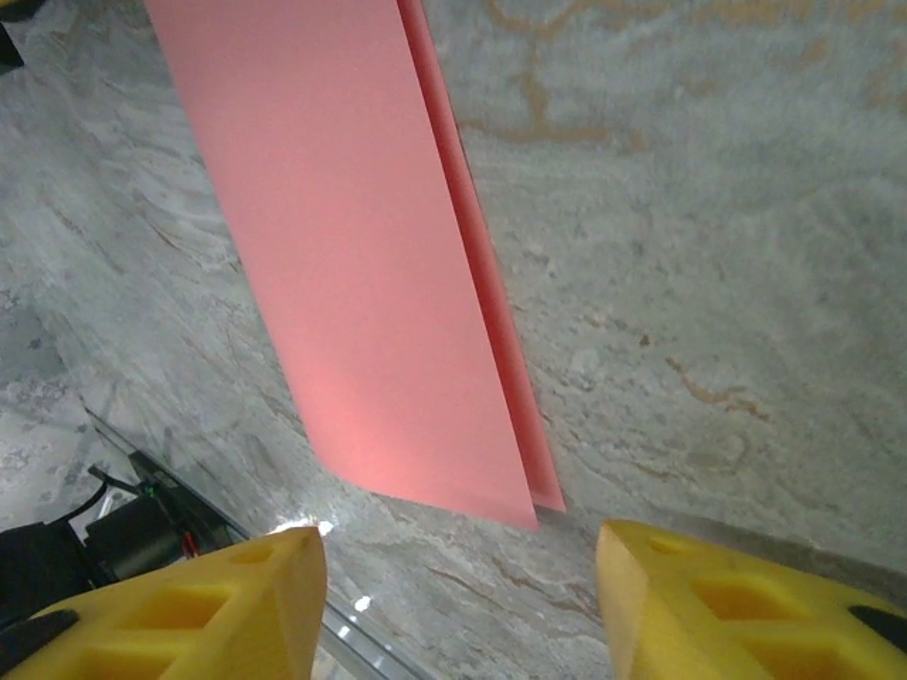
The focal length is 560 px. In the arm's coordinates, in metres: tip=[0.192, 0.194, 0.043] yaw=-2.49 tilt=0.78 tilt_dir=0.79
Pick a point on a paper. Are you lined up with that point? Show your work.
Paper: at (306, 106)
Where the gripper would land if lowered vertically: (569, 455)
Error right in the picture ~ -0.072 m
Error up in the picture ~ 0.060 m
Picture right, in the arm's axes = (cos(yaw), sin(yaw)) = (cos(-2.49), sin(-2.49)) = (-0.795, -0.606)
Picture up, in the arm's axes = (-sin(yaw), cos(yaw)) = (0.606, -0.795)
Move = error right * picture right + error up * picture up = -0.072 * (-0.795, -0.606) + 0.060 * (0.606, -0.795) = (0.094, -0.004) m
New position = tip + move = (0.192, 0.194) + (0.094, -0.004) = (0.286, 0.190) m
Distance to move = sqrt(0.094**2 + (-0.004)**2) = 0.094 m
Lined up (within 0.02 m)? 0.094 >= 0.02, so no
